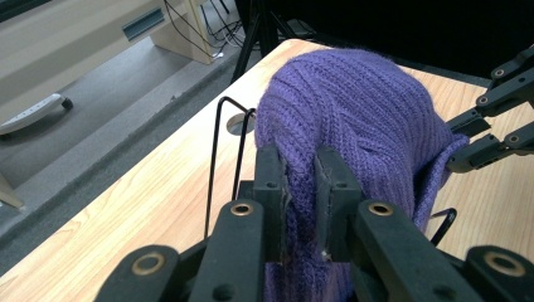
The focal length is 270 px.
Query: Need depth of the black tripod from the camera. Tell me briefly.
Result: 130.3 centimetres, roughly.
